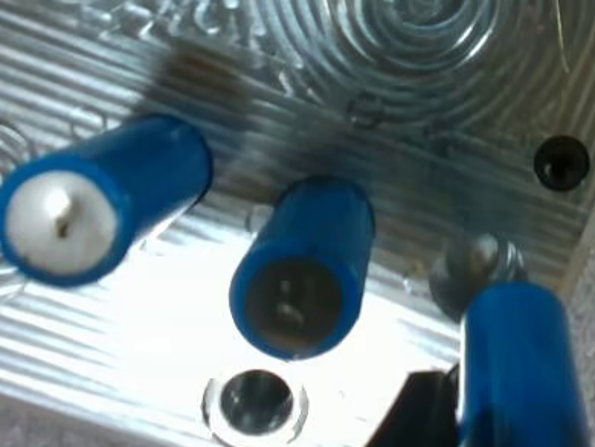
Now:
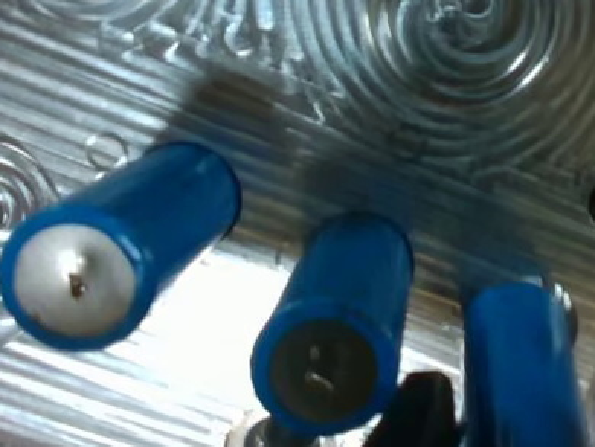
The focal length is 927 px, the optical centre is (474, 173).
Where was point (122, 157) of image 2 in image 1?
[102, 128]
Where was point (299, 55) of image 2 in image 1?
[263, 31]
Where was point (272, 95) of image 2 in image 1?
[239, 69]
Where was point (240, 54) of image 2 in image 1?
[209, 31]
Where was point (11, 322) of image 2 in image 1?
[0, 290]
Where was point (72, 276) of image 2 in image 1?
[58, 219]
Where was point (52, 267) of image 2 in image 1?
[41, 211]
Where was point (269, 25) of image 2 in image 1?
[234, 4]
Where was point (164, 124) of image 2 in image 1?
[139, 97]
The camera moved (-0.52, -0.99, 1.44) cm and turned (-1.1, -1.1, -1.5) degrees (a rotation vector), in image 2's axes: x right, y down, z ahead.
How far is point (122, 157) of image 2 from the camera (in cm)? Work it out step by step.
In image 1: (102, 128)
Lens distortion: small
Without the rotation = (102, 128) rotated by (1.1, 1.1, 1.5) degrees = (124, 101)
Parallax in y = 101 − 157 = -56 px
Pixels from centre = 101 − 173 = -72 px
Depth = (focal length × move down − pixels from centre × move ahead) ÷ parallax = (927 × (-0.99) − (-72) × 1.44) ÷ (-56) = (-917.73 − (-103.68)) ÷ (-56) = -814.05 ÷ (-56) = 14.5 cm
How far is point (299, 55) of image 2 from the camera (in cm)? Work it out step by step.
In image 1: (263, 31)
Lens distortion: small
Without the rotation = (263, 31) rotated by (1.1, 1.1, 1.5) degrees = (285, 8)
Parallax in y = 8 − 55 = -47 px
Pixels from centre = 8 − 173 = -165 px
Depth = (focal length × move down − pixels from centre × move ahead) ÷ parallax = (927 × (-0.99) − (-165) × 1.44) ÷ (-47) = (-917.73 − (-237.6)) ÷ (-47) = -680.13 ÷ (-47) = 14.5 cm
